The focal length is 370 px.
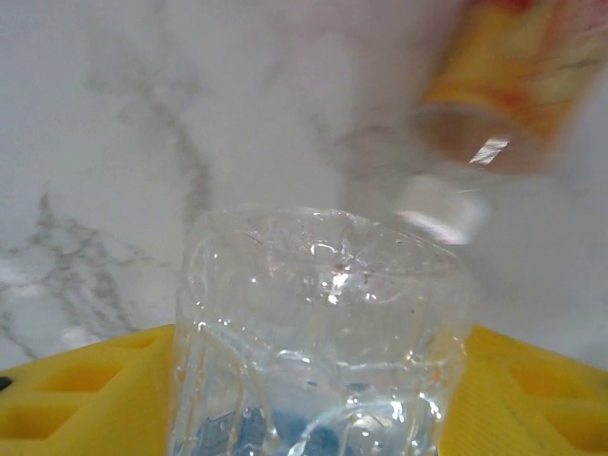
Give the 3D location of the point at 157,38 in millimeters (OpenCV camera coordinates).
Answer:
(-56, -72, 142)

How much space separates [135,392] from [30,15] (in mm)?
140

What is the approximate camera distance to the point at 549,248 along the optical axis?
213mm

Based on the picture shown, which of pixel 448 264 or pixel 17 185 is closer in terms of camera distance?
pixel 17 185

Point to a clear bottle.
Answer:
(323, 304)

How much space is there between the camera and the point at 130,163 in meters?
0.145

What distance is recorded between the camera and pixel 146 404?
61mm

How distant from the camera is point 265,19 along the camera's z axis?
153 mm

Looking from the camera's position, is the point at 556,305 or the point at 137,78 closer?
the point at 137,78

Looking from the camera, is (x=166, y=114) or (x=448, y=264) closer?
(x=166, y=114)

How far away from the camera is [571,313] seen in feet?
0.738

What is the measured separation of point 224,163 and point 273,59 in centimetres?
4.8

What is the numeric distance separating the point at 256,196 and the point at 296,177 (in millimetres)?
20

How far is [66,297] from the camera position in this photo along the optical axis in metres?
0.144

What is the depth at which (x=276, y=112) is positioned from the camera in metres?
0.159

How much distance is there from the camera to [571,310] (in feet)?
0.737

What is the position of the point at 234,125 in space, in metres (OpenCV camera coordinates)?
(-0.028, -0.042, 0.154)
